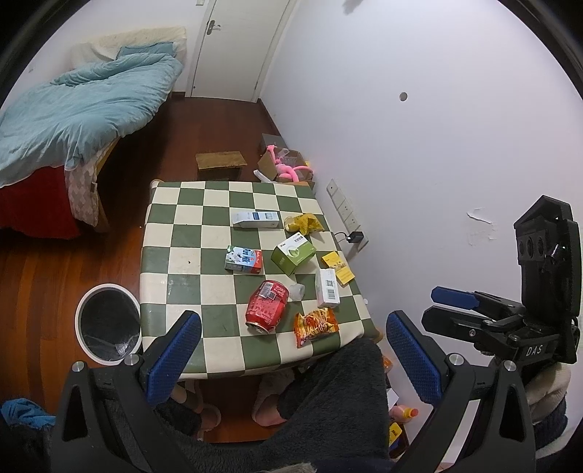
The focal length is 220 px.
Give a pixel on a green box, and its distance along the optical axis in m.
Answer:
(292, 252), 0.542 m

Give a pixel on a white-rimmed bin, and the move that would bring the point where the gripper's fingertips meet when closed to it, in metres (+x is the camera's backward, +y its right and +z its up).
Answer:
[108, 325], offset (-0.436, -0.673, -0.249)

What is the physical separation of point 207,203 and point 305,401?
1.902 ft

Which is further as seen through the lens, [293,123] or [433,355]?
[293,123]

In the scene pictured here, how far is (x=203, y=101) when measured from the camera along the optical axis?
6.635 feet

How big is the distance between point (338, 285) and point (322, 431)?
388 millimetres

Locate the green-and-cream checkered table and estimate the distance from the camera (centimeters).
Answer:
(175, 255), 48.8 centimeters

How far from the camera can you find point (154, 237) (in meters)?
0.49

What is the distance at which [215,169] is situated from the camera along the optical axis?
109.0 cm

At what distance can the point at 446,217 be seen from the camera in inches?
25.36

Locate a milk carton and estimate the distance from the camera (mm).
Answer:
(243, 259), 513 mm

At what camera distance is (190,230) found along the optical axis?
544mm

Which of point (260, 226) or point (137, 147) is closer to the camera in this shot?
point (260, 226)

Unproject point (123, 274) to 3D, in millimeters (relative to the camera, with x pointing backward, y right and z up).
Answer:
(-775, -757, -124)

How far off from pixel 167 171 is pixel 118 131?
2.064ft

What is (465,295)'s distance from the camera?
18.4 cm

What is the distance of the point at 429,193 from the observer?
0.70 m

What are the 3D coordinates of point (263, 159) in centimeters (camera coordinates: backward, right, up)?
(-137.8, -20.0, 57.0)

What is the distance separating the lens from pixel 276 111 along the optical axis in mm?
1909

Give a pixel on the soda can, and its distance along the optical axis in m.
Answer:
(267, 306), 0.444 m

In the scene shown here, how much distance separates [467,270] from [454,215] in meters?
0.19

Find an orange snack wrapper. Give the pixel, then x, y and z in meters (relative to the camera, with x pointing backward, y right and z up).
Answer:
[315,325], at (-0.481, 0.048, -0.176)

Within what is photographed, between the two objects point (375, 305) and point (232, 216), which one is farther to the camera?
point (375, 305)
